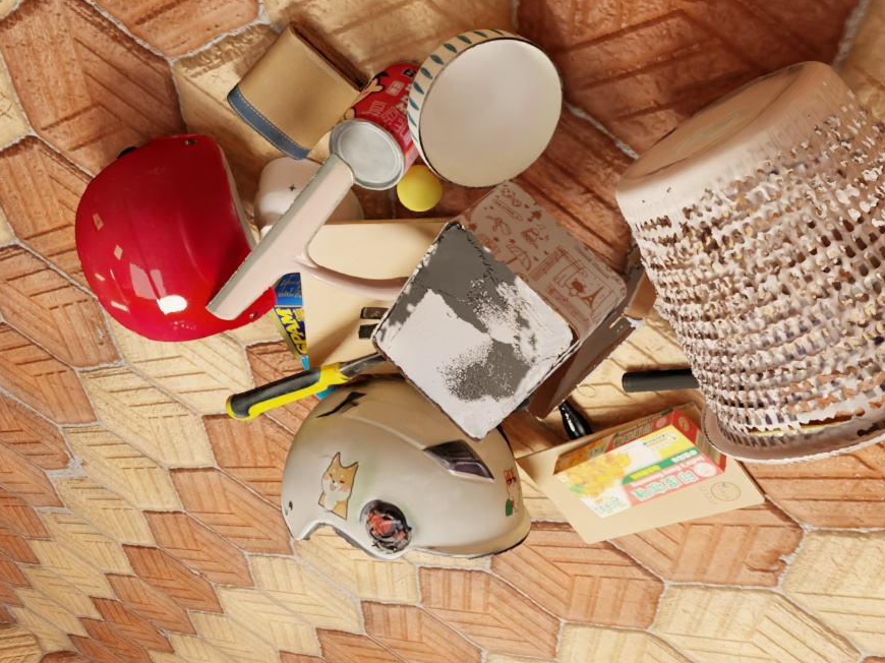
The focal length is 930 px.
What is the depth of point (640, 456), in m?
0.912
